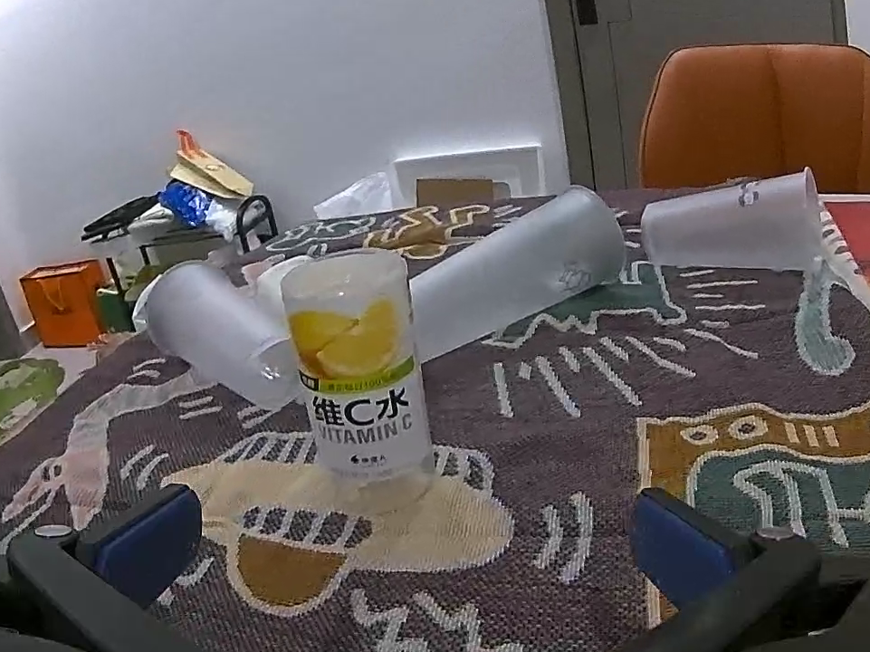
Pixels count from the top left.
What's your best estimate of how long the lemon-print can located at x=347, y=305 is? 11.6 centimetres
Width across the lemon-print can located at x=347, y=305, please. 5.7 centimetres
